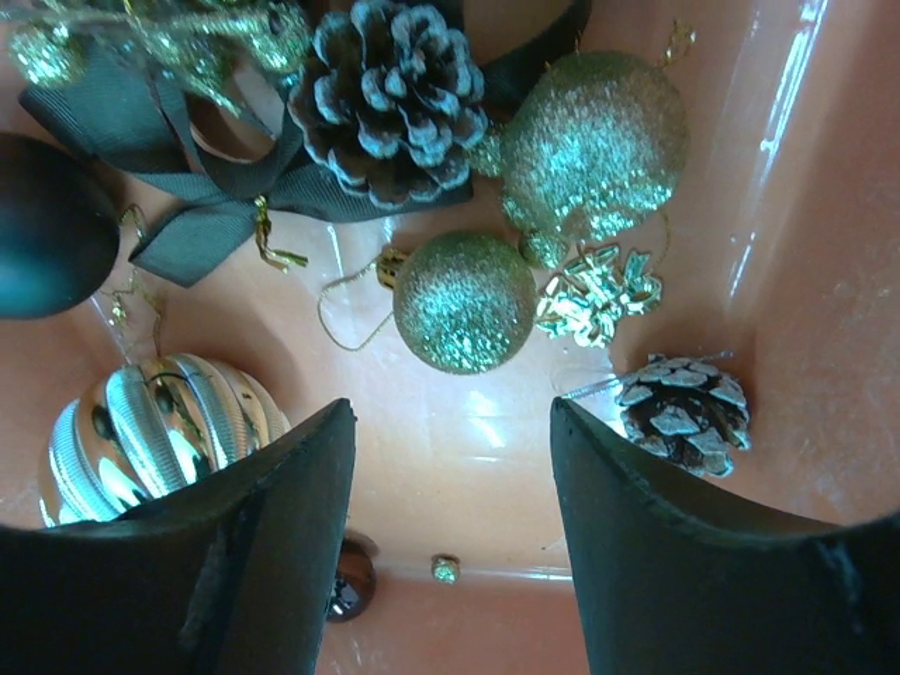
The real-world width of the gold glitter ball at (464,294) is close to 0.037 metres.
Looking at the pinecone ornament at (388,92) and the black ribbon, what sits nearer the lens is the pinecone ornament.
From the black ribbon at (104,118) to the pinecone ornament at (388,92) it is 0.080 metres.
